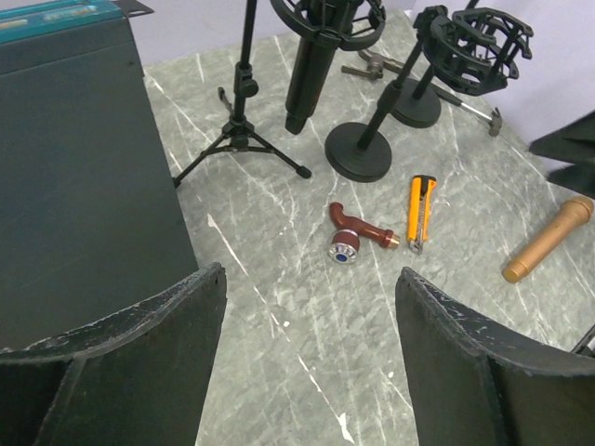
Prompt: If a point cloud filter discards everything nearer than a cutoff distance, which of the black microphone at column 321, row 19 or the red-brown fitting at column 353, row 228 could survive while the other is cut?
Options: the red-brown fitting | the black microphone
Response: the red-brown fitting

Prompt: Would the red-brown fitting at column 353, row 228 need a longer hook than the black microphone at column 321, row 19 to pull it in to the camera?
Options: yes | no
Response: yes

